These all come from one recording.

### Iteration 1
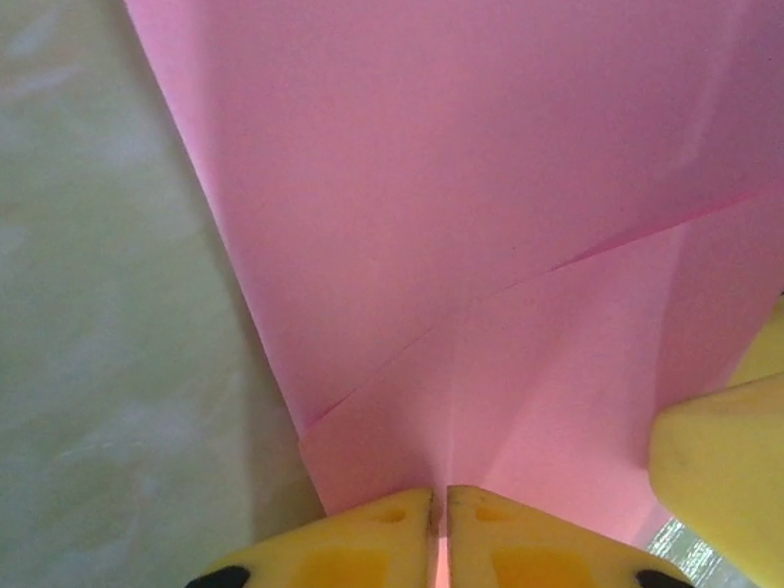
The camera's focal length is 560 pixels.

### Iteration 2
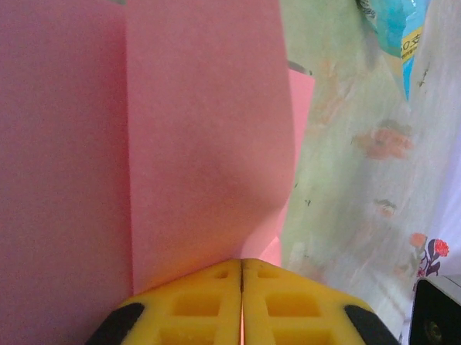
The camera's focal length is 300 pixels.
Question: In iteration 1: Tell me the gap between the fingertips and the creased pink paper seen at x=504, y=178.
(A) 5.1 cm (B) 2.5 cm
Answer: (A) 5.1 cm

